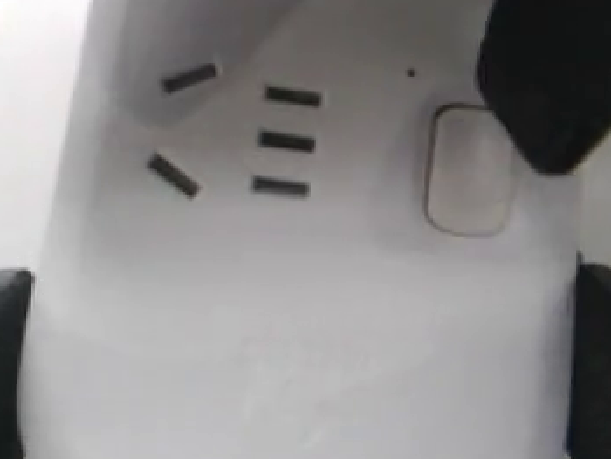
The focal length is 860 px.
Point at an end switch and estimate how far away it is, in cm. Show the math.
Location: (470, 173)
Endpoints: (465, 235), (479, 105)
Apparent size = √((479 - 465)² + (235 - 105)²) = 131 px
Actual size ≈ 1.7 cm
Depth = focal length · actual size / apparent size = 860 · 1.7 / 131 = 11.2 cm
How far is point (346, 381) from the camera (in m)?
0.10
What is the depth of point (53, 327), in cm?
10.2
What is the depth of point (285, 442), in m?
0.10
